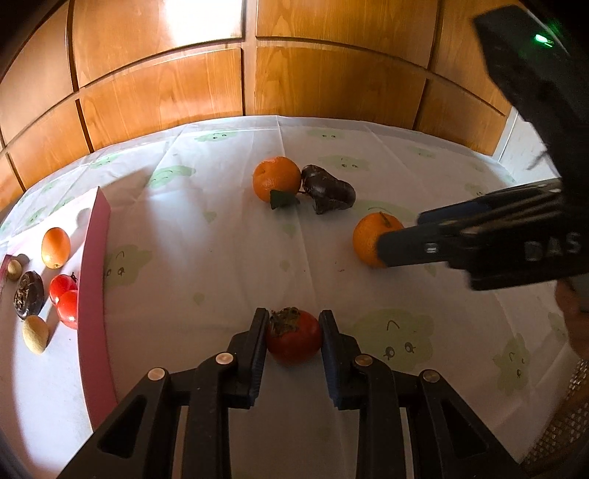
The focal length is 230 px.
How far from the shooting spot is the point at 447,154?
35.4 centimetres

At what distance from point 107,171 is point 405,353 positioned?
1.319 feet

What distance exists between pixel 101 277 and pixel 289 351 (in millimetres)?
145

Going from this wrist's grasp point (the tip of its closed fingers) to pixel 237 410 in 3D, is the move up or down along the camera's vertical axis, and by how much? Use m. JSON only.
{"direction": "down", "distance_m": 0.040}

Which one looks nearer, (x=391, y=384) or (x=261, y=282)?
(x=391, y=384)

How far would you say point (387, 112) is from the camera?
1.266ft

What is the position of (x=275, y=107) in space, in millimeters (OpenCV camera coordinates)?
(-33, -288, 365)

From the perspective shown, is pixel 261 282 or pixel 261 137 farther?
pixel 261 137

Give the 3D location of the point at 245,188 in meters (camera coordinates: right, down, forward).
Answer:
(-0.044, -0.063, 0.201)

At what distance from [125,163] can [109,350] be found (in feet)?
0.912

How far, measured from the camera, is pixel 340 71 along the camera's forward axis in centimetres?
31.4

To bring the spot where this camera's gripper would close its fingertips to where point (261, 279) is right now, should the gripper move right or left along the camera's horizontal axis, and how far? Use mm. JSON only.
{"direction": "left", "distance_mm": 19}

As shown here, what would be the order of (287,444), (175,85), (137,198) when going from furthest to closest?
(175,85)
(137,198)
(287,444)

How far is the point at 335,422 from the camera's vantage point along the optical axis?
88 millimetres

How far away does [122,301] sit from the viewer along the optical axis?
0.119 m

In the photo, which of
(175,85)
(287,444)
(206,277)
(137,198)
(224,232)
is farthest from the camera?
(175,85)

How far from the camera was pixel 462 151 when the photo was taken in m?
0.396

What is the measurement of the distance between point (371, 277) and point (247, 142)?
0.790 ft

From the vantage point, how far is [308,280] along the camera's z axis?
14.4cm

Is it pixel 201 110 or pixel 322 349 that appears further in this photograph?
pixel 201 110

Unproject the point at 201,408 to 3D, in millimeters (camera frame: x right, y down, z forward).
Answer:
(-26, 44, 51)

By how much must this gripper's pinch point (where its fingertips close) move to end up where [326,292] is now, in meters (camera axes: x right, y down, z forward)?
(0.021, -0.013, 0.008)

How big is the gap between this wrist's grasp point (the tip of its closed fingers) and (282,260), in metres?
0.040

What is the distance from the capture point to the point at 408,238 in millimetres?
100

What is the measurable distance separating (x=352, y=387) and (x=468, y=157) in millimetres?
590

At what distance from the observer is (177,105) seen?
319 millimetres
